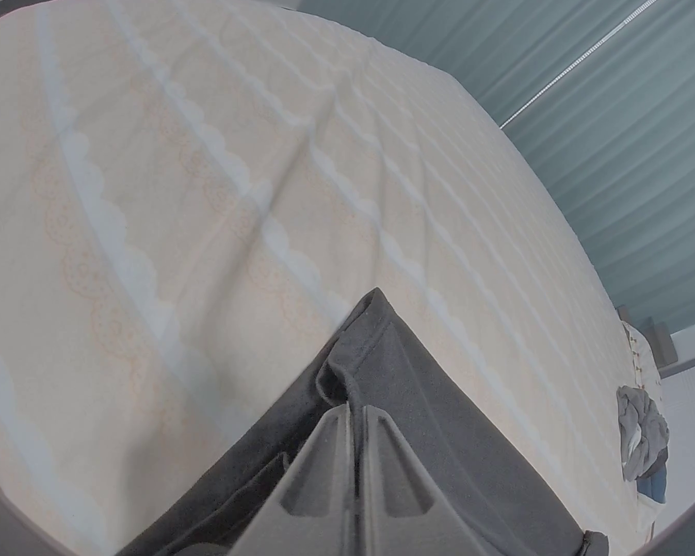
Operator: In terms of distance from the camera, does the surface at (362, 50) exceed the surface at (425, 240)? Write 1 for yes and 0 for no.
Robot: 1
Operator: How far does the camera sit from the surface at (506, 418) in mm? No need to be exact.
Robot: 187 mm.
Operator: Find the real distance, not the image one, between the surface at (362, 50) and the surface at (156, 421). Measure in mm. No need to be exact.
Robot: 591 mm.
Operator: How far is the surface at (551, 413) from me, looking through this camera in mm? No need to be exact.
Robot: 230 mm.
Operator: Please report the distance between the lens and the surface at (490, 259). Measure in mm. No need to be exact.
Robot: 282 mm.
Operator: How far is the surface at (506, 418) to the surface at (551, 413) in mm? No need to be exact.
Robot: 107 mm.
